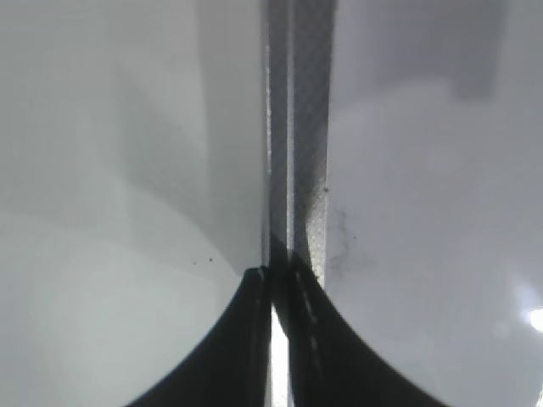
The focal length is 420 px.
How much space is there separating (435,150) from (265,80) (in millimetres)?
50

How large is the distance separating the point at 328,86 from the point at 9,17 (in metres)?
0.08

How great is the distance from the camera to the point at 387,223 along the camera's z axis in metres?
0.12

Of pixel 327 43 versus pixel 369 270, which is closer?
pixel 327 43

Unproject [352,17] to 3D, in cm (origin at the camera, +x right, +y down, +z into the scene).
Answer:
(2.0, -4.2, 10.2)

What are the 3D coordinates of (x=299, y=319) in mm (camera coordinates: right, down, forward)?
(6, 28, 90)

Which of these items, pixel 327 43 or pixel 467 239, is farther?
pixel 467 239

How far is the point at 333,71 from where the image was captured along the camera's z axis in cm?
10.7

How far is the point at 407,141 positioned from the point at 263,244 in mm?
50

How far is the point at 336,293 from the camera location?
129mm

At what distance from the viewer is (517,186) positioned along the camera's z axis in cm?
12.0

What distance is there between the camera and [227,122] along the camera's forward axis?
0.11 m

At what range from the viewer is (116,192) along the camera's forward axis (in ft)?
0.38

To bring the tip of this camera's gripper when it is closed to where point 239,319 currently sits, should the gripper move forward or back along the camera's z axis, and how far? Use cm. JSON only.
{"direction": "back", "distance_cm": 3.1}

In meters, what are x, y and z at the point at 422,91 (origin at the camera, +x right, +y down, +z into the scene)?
(0.039, -0.026, 0.109)

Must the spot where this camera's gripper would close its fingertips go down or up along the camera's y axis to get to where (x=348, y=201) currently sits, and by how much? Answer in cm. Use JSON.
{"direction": "up", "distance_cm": 3.2}

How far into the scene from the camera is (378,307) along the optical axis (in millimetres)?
131

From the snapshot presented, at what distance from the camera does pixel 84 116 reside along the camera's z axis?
0.359ft

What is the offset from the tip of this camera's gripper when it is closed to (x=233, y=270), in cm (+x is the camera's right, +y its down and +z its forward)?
(-1.4, -1.0, 0.8)

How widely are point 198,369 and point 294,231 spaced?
0.06m

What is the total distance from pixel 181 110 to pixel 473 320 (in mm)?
112

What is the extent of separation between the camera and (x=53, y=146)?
0.11 m

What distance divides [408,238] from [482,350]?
0.05 metres

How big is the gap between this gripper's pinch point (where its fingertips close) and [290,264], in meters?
0.01
